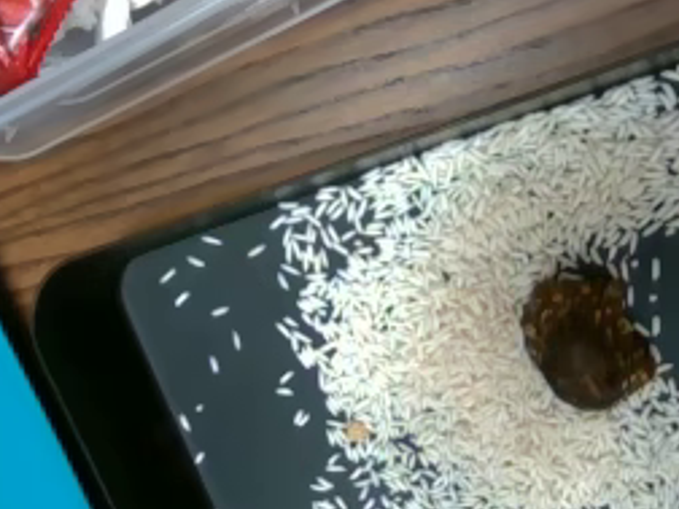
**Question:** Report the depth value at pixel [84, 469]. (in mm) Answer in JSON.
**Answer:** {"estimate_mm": 319}

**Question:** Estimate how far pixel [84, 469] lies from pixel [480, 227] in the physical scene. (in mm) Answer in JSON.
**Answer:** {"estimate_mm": 171}

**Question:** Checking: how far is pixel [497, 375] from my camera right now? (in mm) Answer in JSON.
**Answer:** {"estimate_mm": 277}

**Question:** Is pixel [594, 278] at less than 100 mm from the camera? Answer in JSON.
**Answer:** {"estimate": false}

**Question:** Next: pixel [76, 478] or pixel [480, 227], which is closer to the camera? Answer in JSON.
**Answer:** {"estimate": "pixel [480, 227]"}

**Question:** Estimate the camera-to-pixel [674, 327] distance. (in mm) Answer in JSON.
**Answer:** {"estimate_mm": 264}

